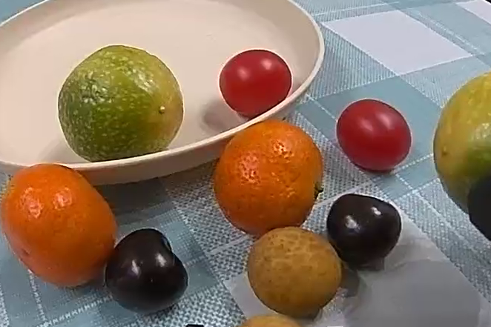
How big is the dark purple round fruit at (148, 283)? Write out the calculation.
Real size ≈ 2.5 cm
Endpoints: (121, 239), (164, 308)
Size in pixels = √((164 - 121)² + (308 - 239)²) = 81 px
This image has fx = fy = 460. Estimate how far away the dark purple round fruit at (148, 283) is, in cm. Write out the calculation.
Distance = focal length × real size / size in pixels = 460 × 2.5 / 81 = 14.2 cm
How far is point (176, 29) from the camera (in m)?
0.265
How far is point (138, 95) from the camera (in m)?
0.149
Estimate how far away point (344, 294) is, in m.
0.153
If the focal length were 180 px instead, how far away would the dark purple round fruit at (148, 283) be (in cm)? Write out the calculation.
Distance = focal length × real size / size in pixels = 180 × 2.5 / 81 = 5.6 cm
